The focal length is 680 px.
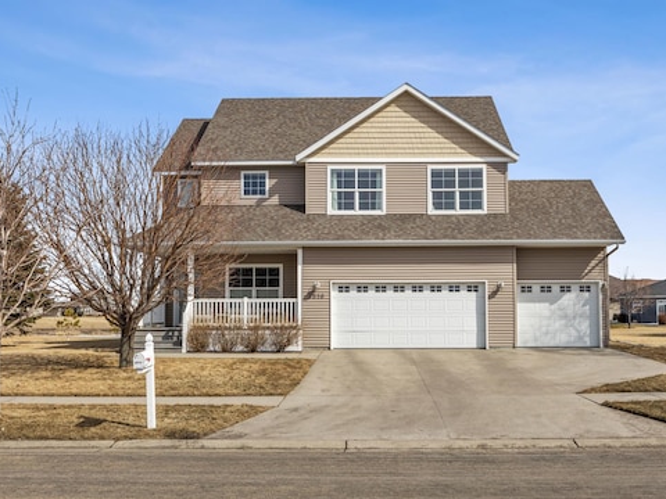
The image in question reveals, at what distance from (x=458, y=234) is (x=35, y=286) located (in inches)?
506

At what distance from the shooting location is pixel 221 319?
69.7ft

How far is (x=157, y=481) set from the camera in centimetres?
772

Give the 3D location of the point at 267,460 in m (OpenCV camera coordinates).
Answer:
(-0.87, 2.78, 8.89)

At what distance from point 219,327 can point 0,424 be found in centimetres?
1003

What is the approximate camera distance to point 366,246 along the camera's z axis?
21.4 metres

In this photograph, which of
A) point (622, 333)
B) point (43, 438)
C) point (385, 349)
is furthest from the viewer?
point (622, 333)

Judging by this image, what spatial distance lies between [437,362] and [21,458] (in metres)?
11.6

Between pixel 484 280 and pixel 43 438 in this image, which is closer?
pixel 43 438

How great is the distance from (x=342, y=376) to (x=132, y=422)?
6131 millimetres

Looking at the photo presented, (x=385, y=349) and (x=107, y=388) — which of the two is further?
(x=385, y=349)

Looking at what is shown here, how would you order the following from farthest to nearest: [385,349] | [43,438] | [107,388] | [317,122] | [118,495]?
[317,122]
[385,349]
[107,388]
[43,438]
[118,495]

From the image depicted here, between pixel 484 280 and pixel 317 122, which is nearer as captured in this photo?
pixel 484 280

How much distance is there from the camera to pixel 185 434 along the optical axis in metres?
10.3

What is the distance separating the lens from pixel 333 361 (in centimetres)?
1877

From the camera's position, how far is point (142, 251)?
1684cm

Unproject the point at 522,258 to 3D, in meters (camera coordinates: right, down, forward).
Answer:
(6.25, 0.29, 22.14)

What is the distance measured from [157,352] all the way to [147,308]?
3800 millimetres

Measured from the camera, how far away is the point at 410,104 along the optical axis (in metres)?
23.0

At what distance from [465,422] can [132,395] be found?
22.6 feet

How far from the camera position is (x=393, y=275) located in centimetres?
2155

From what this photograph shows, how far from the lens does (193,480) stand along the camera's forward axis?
25.5ft

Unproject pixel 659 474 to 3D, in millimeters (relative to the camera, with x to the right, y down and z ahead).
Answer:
(3827, 2639, 7768)
